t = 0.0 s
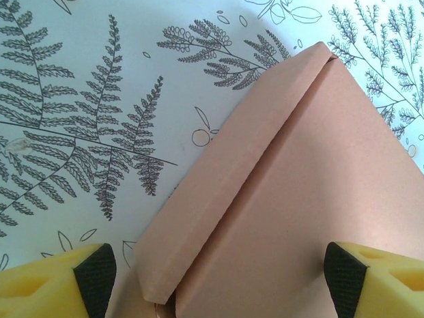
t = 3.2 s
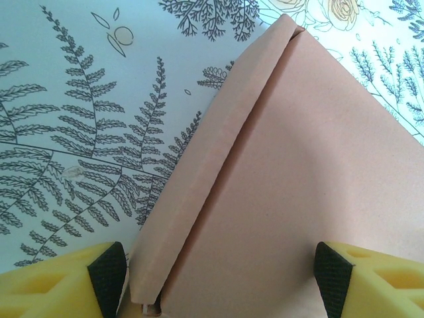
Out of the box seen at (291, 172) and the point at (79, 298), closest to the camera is the point at (79, 298).
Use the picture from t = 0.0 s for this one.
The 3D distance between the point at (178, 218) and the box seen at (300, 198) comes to 4.2 centimetres.
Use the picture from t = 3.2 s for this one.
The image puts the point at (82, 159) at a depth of 10.0 centimetres.
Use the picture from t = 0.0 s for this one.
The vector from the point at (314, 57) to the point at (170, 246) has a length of 7.8 centimetres.
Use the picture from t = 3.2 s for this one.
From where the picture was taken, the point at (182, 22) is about 11.2 centimetres away.
